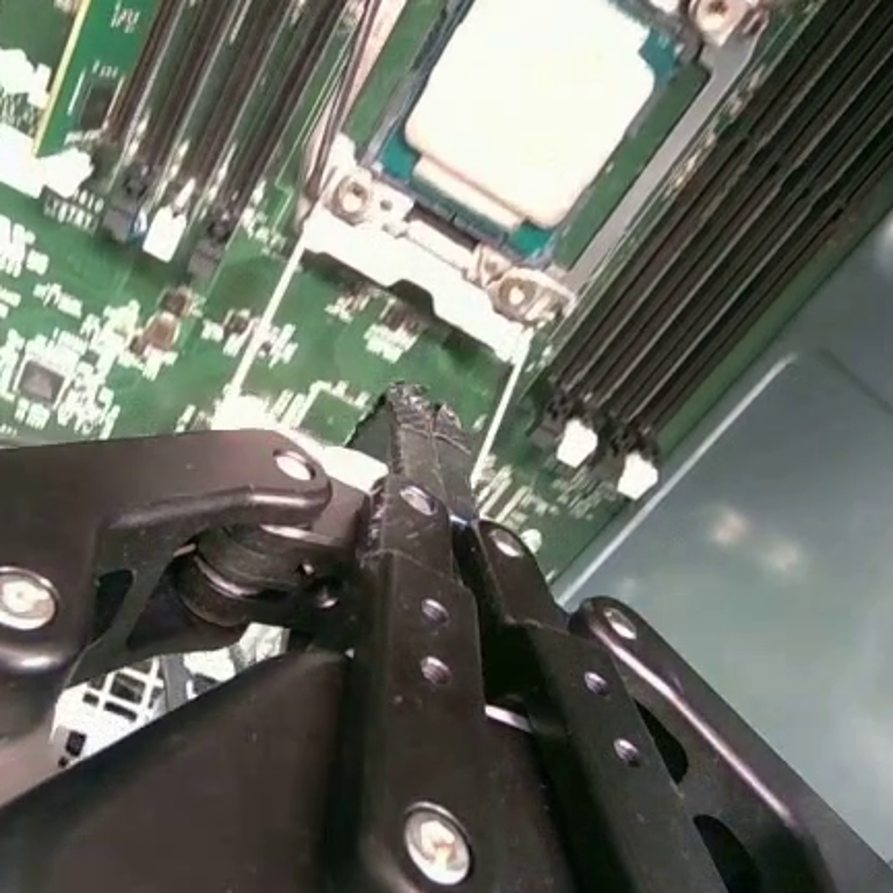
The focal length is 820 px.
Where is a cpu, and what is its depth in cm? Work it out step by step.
Pixel: (542, 106)
Endpoints: (451, 41), (616, 144)
Apparent size = √((616 − 451)² + (144 − 41)²) = 195 px
Actual size ≈ 4.3 cm
Depth = focal length × actual size / apparent size = 820 × 4.3 / 195 = 18.1 cm
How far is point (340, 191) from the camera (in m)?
0.186
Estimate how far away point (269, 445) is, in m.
0.116
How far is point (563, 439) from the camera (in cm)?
21.5
